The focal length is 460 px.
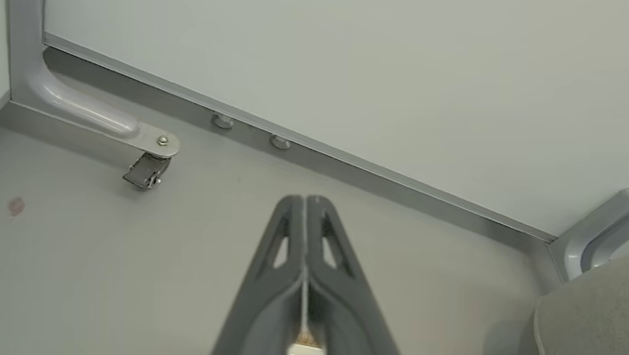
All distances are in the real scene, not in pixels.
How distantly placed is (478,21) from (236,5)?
0.313 meters

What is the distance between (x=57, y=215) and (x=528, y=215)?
76.5 cm

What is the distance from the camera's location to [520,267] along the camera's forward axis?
879 millimetres

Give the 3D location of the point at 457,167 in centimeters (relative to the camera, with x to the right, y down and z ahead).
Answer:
(24.0, -1.6, 76.2)

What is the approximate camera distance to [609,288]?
54.2cm

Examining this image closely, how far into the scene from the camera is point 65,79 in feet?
2.245

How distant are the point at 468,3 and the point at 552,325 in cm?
42.6

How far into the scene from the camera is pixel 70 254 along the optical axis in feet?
1.689

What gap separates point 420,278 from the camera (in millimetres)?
741

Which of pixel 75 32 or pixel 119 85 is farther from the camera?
pixel 119 85

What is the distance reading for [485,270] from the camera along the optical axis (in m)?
0.825

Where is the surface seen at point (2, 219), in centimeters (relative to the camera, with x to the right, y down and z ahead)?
(-36.7, 5.0, 50.5)

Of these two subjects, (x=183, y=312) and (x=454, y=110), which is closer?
(x=183, y=312)

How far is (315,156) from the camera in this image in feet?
2.733

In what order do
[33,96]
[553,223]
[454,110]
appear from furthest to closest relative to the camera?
1. [553,223]
2. [454,110]
3. [33,96]

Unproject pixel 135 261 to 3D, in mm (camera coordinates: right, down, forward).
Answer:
(-220, 104, 544)

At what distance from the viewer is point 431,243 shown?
81.1 centimetres

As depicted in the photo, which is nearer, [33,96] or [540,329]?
[33,96]

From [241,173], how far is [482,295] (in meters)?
0.460

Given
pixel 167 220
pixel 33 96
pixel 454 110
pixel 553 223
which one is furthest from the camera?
pixel 553 223

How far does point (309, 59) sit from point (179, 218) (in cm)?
28.7

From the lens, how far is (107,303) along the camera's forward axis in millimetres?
496

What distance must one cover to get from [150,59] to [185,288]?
0.332 m
